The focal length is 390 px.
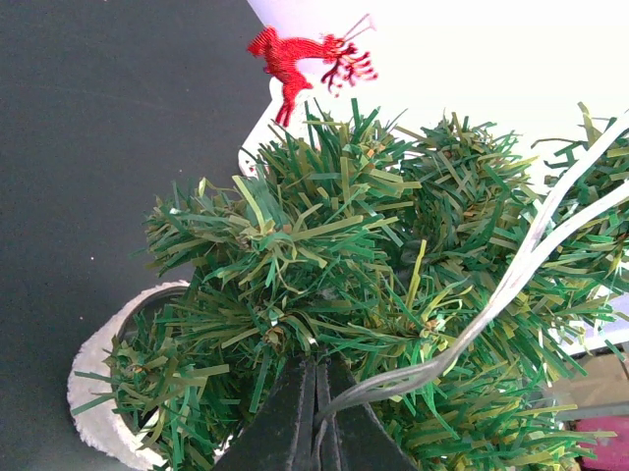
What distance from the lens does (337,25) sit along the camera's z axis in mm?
673

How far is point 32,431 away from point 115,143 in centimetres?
22.0

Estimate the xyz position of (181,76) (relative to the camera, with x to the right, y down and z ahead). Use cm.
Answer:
(-15.0, -18.1, 42.7)

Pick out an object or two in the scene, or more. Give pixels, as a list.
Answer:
- wire (510, 284)
- bright red reindeer (286, 57)

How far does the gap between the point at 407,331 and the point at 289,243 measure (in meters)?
0.042

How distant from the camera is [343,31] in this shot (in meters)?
0.676

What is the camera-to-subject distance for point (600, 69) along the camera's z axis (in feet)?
1.977

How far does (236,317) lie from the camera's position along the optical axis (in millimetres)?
108

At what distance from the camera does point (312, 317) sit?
0.339ft

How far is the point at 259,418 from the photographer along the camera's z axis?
64 millimetres

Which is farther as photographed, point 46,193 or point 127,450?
point 46,193

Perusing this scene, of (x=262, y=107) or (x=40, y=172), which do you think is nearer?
(x=40, y=172)

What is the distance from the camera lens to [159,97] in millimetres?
388

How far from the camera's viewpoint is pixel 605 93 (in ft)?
2.029

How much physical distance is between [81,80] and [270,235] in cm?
32.9

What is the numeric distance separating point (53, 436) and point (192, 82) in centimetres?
36.4

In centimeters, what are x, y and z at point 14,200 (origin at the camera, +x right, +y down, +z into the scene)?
(-19.7, -2.5, 24.9)

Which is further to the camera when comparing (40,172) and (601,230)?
(40,172)
